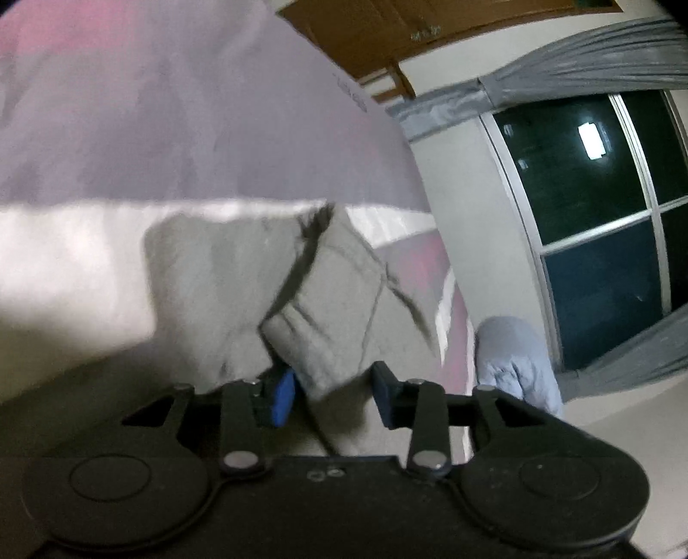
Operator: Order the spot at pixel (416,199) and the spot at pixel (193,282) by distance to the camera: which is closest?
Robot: Comparing the spot at pixel (416,199) with the spot at pixel (193,282), the nearer to the camera is the spot at pixel (193,282).
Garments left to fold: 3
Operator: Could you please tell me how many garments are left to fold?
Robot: There are 3 garments left to fold.
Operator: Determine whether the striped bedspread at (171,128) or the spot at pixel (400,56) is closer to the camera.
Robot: Of the spot at pixel (400,56) and the striped bedspread at (171,128), the one nearer the lens is the striped bedspread at (171,128).
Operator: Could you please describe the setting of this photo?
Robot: It looks like a bedroom, with a bed in the foreground and a curtained window behind it.
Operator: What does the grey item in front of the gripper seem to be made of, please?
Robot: Soft fabric
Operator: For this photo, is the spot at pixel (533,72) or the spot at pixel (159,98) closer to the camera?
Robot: In this photo, of the spot at pixel (533,72) and the spot at pixel (159,98), the one closer to the camera is the spot at pixel (159,98).
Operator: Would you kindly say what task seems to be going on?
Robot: The gripper seems to be handling a piece of grey cloth, perhaps to fold or move it.
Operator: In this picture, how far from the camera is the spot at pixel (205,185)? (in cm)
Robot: From the lens, the spot at pixel (205,185) is about 14.5 centimeters away.
